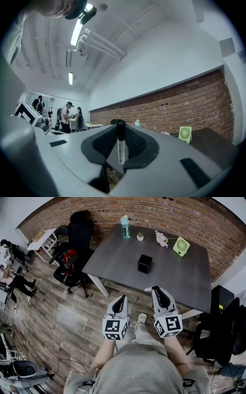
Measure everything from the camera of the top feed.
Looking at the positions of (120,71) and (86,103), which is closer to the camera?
(120,71)

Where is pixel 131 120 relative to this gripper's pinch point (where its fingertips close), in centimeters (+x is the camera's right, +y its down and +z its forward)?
(19.4, 45.1, 111.7)

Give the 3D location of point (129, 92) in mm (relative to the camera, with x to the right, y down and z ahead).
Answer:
(125, -105, 1242)

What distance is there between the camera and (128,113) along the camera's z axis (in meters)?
1.320

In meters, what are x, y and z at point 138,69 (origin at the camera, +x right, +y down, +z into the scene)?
(0.326, -0.585, 1.142)

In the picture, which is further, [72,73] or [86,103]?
[86,103]

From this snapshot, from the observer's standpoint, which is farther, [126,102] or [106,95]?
[106,95]

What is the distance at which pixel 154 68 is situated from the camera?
875mm

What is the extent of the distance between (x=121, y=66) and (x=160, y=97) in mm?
1368

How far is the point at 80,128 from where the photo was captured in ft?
8.146

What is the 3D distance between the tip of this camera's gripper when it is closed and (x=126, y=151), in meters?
0.567

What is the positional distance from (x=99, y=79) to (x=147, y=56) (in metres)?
2.723

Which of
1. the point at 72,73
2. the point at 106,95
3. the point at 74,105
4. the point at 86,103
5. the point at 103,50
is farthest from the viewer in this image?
the point at 86,103

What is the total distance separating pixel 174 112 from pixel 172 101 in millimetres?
168

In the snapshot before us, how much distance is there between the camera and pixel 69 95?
11.049 ft

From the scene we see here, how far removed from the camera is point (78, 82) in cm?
338.1

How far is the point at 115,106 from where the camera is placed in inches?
69.65

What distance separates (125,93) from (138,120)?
67.2cm

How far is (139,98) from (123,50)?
181.6 centimetres

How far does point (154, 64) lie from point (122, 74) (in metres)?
0.876

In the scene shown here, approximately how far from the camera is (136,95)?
108.4cm

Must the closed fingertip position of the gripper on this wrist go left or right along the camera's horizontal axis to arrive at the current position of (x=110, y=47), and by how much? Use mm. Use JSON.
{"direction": "left", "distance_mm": 383}

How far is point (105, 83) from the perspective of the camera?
7.662 feet

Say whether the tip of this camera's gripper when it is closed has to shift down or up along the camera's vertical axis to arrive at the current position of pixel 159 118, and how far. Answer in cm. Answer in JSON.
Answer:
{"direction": "down", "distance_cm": 29.2}

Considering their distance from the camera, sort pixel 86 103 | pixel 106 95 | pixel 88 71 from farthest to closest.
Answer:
pixel 86 103
pixel 88 71
pixel 106 95

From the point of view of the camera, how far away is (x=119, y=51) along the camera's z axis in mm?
1489

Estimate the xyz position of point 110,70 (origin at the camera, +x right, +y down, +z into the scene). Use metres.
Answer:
(-0.513, -1.101, 2.196)
